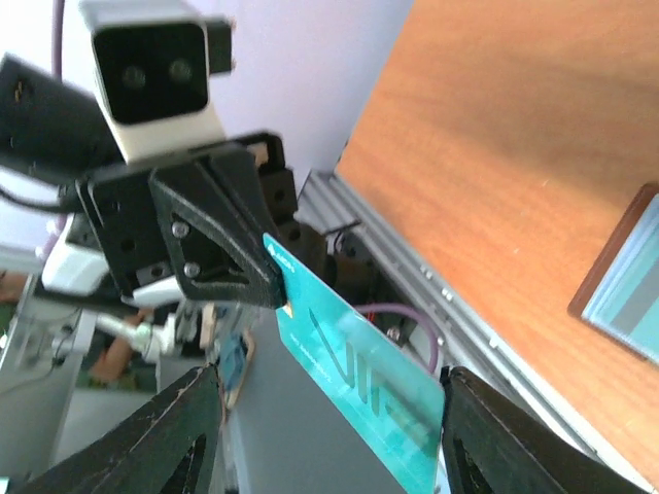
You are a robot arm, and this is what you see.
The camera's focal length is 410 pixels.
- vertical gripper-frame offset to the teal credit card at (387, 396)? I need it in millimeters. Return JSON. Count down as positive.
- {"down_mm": 12}
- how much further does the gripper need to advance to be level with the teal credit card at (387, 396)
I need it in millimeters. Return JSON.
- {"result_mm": 8}
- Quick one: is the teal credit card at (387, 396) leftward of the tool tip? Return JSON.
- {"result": false}
